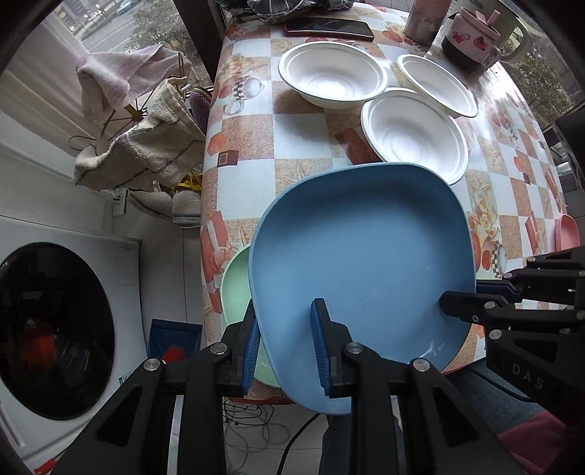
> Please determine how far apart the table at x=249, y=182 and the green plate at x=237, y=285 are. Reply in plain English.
Straight-line distance, the table at x=249, y=182 to the green plate at x=237, y=285: 10.0 centimeters.
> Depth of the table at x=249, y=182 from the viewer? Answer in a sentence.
The estimated depth of the table at x=249, y=182 from the camera is 21.2 centimeters.
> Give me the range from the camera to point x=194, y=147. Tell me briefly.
The z-distance from the camera to point x=194, y=147 is 37.5 centimeters.
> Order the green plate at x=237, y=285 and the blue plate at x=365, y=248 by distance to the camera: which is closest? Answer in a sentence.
The green plate at x=237, y=285 and the blue plate at x=365, y=248 differ in depth, and the closer of them is the blue plate.
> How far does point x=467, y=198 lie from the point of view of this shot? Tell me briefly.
The distance from the camera to point x=467, y=198 is 20.3 centimeters.
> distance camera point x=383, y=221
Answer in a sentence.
The estimated depth of point x=383, y=221 from the camera is 13.4 centimeters.
